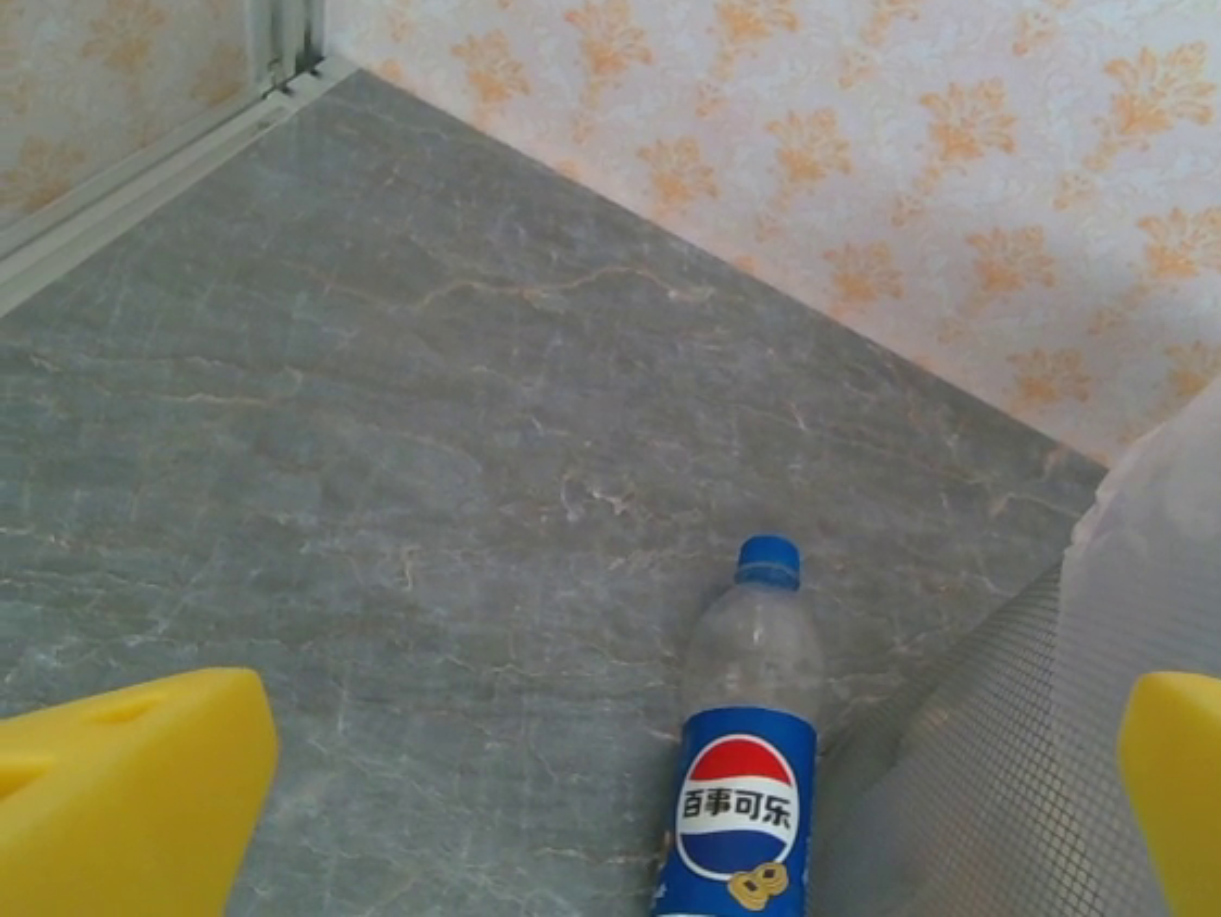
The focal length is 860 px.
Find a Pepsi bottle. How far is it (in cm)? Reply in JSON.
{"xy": [744, 668], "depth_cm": 36.1}
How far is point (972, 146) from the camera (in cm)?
49.1
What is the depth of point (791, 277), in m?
0.59
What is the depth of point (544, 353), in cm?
48.9
